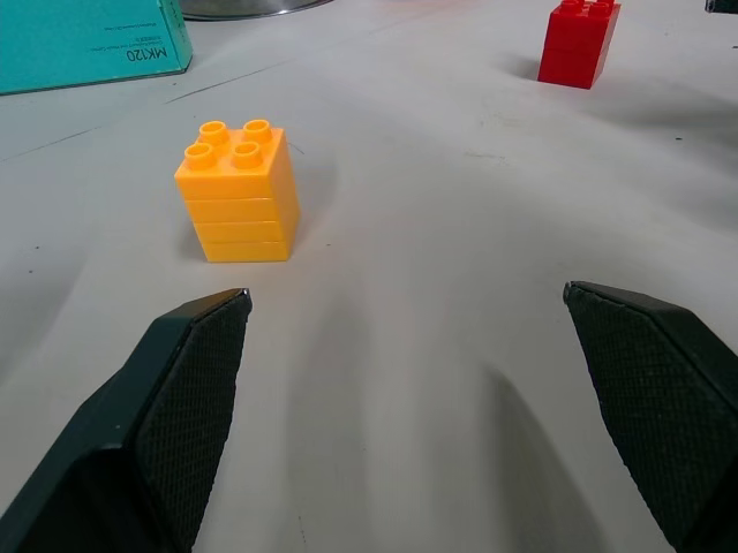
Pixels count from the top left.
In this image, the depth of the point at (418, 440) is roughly 11.5 cm.
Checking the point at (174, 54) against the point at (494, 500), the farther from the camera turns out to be the point at (174, 54).
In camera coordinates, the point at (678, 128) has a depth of 22.2 cm.
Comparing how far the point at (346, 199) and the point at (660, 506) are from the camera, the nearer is the point at (660, 506).
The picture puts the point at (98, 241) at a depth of 18.3 cm.
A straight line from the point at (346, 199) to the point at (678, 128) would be 17.0 cm long.
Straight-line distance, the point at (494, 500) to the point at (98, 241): 17.3 cm.
